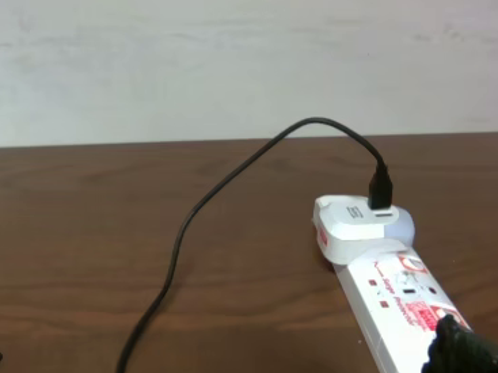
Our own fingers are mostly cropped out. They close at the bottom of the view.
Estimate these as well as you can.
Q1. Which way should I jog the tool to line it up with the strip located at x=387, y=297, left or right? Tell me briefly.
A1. Right, I think.

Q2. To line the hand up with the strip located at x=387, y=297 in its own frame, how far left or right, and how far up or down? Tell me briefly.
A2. Move the gripper 13.1 centimetres right and 11.5 centimetres down.

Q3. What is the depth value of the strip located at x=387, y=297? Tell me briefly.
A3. 30.8 centimetres.

